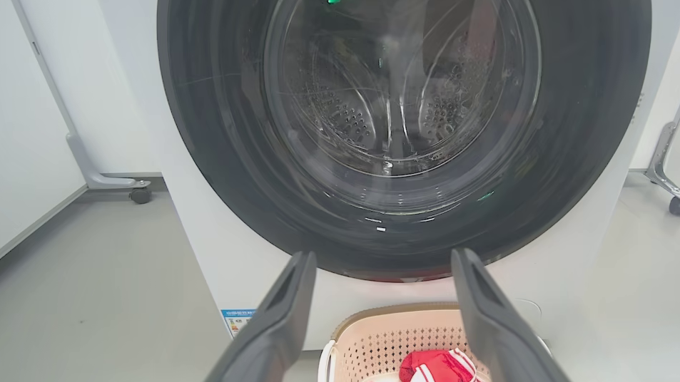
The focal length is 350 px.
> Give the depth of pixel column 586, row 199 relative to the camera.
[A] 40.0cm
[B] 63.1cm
[A]
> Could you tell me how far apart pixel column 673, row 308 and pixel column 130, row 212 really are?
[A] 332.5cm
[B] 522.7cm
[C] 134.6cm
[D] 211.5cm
[C]
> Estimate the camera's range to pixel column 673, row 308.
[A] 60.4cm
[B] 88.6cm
[A]
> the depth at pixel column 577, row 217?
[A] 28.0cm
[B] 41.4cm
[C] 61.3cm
[B]
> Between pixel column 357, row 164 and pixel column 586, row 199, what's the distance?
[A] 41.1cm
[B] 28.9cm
[B]
